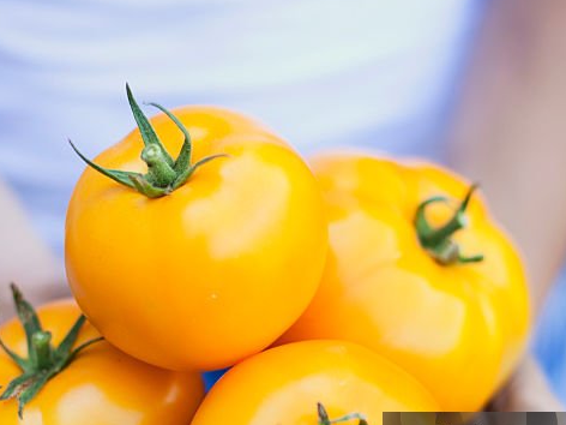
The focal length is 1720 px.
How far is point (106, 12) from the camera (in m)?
0.72
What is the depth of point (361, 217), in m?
0.59
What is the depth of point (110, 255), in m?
0.54
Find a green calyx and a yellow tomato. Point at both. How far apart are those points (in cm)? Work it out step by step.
Green calyx: pixel (154, 157), depth ≈ 53.1 cm
Yellow tomato: pixel (194, 238), depth ≈ 53.2 cm
Gap in the image plane ≈ 2.8 cm
Depth gap = 53.2 − 53.1 = 0.1 cm
Straight-line distance = √(gap in the image plane² + depth gap²) = √(2.8² + 0.1²) = 2.8 cm
